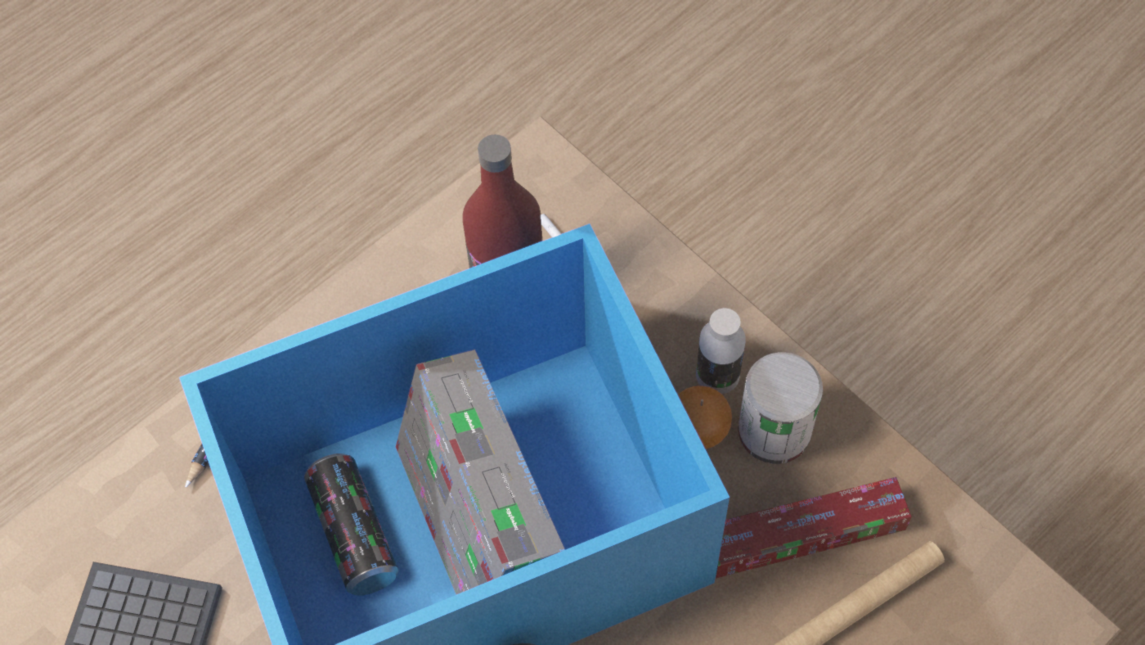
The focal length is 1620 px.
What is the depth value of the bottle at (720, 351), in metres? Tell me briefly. 1.60 meters from the camera.
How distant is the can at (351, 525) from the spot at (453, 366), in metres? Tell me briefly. Around 0.19 meters.
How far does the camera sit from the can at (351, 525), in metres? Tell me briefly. Roughly 1.55 meters.
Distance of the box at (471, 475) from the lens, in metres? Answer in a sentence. The camera is 1.45 meters from the box at (471, 475).
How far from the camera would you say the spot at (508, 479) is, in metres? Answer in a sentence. The depth is 1.46 meters.
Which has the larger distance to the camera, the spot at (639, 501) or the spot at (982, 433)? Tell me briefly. Farther: the spot at (982, 433)
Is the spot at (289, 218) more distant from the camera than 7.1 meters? no
